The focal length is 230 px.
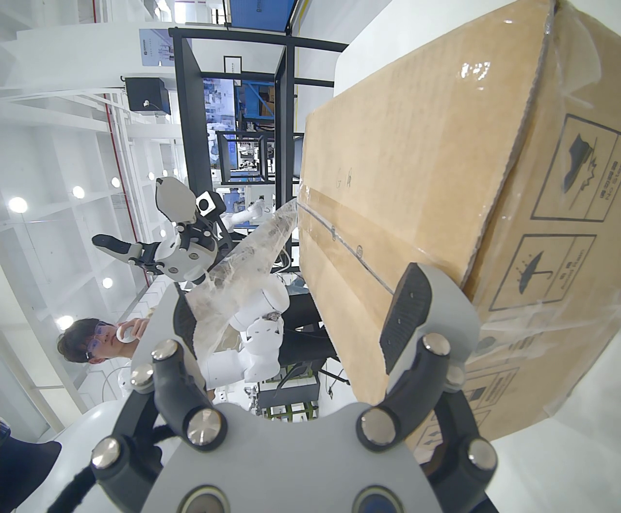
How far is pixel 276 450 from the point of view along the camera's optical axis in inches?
2.01

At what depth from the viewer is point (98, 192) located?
3998 mm

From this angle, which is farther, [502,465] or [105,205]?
[105,205]

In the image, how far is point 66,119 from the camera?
3.247 m

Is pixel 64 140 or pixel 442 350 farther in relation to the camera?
pixel 64 140

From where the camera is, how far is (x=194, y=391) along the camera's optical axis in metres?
0.067

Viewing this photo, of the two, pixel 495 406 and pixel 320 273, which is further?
pixel 320 273

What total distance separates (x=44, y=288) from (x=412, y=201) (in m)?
4.767

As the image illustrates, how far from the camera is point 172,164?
5.024 metres

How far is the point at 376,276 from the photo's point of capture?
0.511 ft

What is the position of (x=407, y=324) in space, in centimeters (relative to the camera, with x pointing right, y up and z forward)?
(3.8, -2.5, 8.7)

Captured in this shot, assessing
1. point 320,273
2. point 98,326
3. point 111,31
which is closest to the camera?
point 320,273

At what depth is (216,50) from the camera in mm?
3028

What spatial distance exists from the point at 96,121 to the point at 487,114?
5.777 m

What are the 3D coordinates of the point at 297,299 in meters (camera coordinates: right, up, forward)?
(-0.035, -0.202, 1.119)

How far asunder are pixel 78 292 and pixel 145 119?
3246 millimetres

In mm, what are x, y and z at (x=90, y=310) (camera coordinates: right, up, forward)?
(-3587, -876, 3815)

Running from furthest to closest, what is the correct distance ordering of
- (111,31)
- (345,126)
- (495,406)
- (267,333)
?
(111,31), (267,333), (345,126), (495,406)

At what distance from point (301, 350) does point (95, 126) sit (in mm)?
5307

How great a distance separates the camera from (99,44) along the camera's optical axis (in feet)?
8.032

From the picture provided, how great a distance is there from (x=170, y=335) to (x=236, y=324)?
347 millimetres

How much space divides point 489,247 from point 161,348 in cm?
11.8

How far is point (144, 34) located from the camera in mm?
2515
